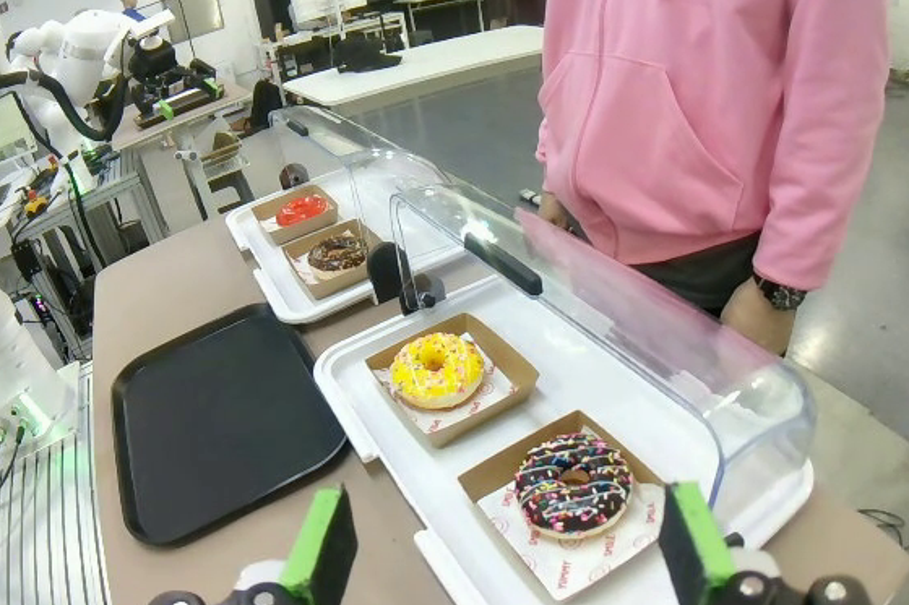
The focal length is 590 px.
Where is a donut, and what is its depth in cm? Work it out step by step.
Position in the image: (572, 479)
Endpoints: (523, 509), (627, 463)
Size in the image = √((627 − 523)² + (509 − 463)²) = 114 px
True size ≈ 8.9 cm
Depth = focal length × true size ÷ size in the image = 590 × 8.9 ÷ 114 = 46.1 cm
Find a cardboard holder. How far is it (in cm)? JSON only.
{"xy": [507, 360], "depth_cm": 59.1}
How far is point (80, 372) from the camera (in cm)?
86.2
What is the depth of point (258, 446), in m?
0.607
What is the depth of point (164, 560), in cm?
49.2
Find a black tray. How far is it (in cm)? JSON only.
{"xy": [226, 422], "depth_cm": 65.1}
